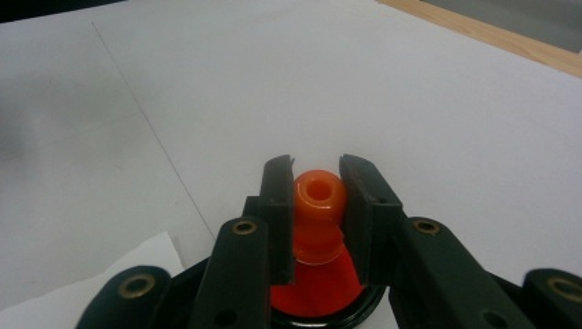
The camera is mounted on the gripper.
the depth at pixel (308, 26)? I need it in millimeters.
Looks like 311 millimeters.

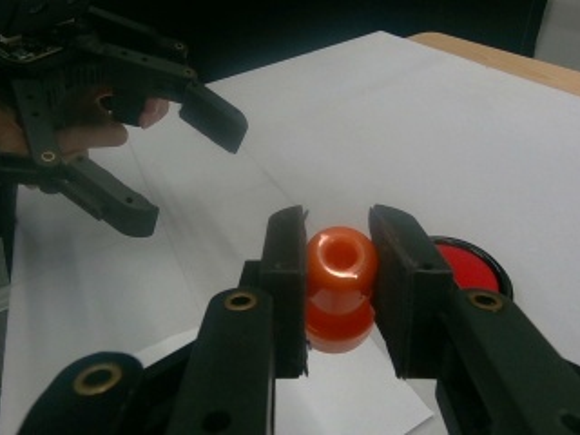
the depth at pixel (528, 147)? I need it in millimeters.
Looks like 312 millimeters.

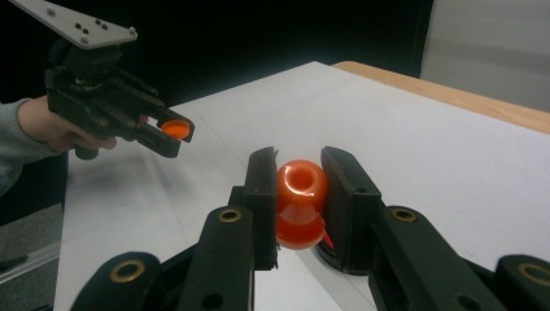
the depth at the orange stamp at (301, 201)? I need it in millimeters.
Looks like 81 millimeters.

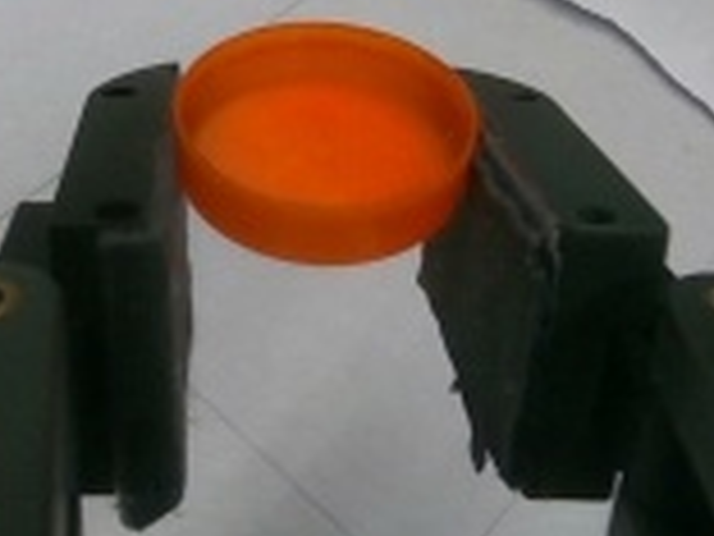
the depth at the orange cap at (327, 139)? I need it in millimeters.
Looks like 98 millimeters.

